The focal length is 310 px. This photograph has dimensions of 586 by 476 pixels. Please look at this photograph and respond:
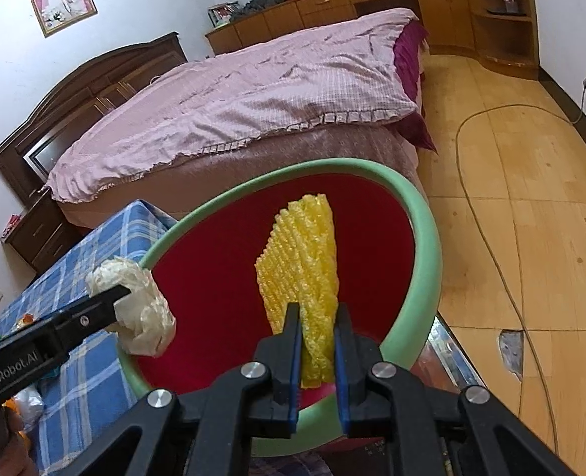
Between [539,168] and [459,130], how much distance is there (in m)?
0.451

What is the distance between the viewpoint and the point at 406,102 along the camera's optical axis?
21.36 inches

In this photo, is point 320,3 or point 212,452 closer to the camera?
point 212,452

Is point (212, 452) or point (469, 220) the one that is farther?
point (469, 220)

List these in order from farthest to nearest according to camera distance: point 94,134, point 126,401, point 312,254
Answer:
point 94,134
point 126,401
point 312,254

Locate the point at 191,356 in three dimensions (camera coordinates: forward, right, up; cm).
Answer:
(25.4, -9.4, -10.7)

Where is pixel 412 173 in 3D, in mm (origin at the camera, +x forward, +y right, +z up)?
(653, 271, 148)

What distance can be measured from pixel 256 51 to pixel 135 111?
88.5cm

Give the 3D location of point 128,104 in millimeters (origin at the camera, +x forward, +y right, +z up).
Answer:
(1858, -1221, 960)

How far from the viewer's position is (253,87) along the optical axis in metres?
0.966

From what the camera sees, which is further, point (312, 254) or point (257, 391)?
point (312, 254)

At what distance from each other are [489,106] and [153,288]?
1.778 metres

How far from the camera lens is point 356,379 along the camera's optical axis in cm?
7.4

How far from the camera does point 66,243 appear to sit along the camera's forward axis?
154.1 centimetres

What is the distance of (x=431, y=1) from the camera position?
5.834 ft

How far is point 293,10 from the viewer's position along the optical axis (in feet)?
7.766

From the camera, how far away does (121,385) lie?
20.1 centimetres

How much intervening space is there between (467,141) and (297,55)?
82.3 cm

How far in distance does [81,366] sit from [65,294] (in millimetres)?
166

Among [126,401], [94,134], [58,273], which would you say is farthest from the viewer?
[94,134]

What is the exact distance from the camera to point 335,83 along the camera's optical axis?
0.603 metres

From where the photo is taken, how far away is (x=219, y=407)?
63 mm

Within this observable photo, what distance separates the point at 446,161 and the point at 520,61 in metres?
1.327
